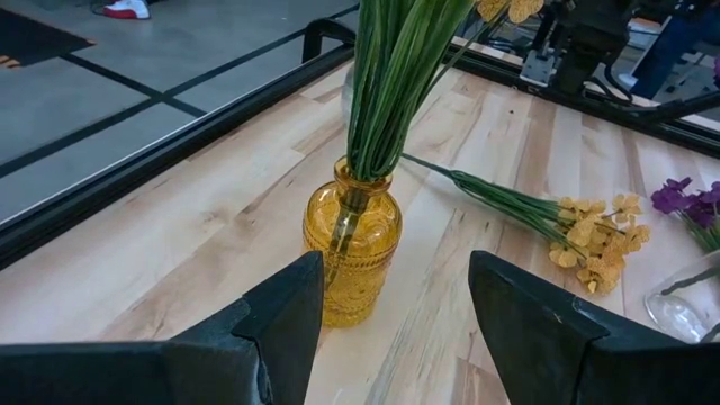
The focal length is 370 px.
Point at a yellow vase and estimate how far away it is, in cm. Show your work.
Pixel: (353, 218)
Edges: (304, 230), (389, 261)
Size in the image = sqrt((389 - 304)^2 + (261 - 230)^2) = 90 px
Physical size ≈ 5.5 cm
Distance = focal length * physical size / size in the image = 370 * 5.5 / 90 = 22.6 cm
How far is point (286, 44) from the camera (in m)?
2.854
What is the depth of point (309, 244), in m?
0.226
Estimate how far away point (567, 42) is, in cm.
62.1
